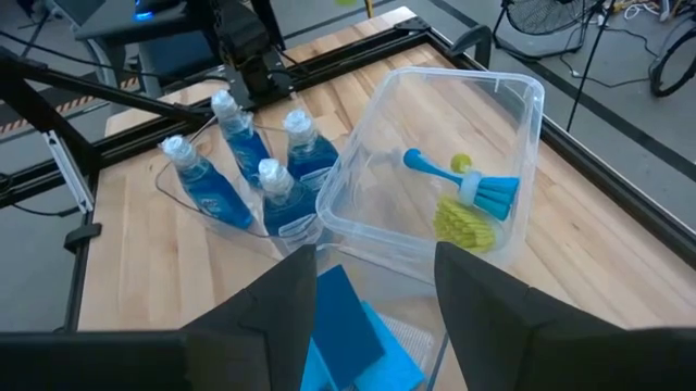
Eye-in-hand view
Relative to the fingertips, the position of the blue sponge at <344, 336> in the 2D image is lower.
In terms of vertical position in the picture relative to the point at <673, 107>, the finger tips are further down.
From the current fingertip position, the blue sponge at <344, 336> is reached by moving 1.1 centimeters left, 19.5 centimeters down and 18.3 centimeters forward.
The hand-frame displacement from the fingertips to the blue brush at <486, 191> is 11.0 centimeters right, 4.5 centimeters down and 18.7 centimeters forward.
